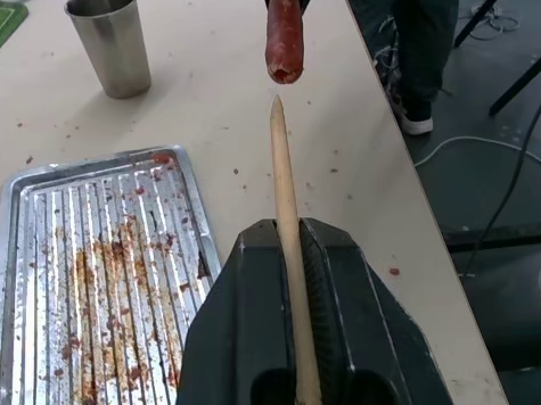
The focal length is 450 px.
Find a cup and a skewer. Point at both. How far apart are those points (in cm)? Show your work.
Cup: pixel (111, 40), depth ≈ 37.7 cm
Skewer: pixel (286, 206), depth ≈ 9.6 cm
Difference across the image ≈ 18.6 cm
Depth difference = 37.7 - 9.6 = 28.1 cm
Total distance = √(difference across the image² + depth difference²) = √(18.6² + 28.1²) = 33.7 cm
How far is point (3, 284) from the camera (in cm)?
28.4
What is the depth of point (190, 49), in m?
0.468
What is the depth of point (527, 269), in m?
0.411
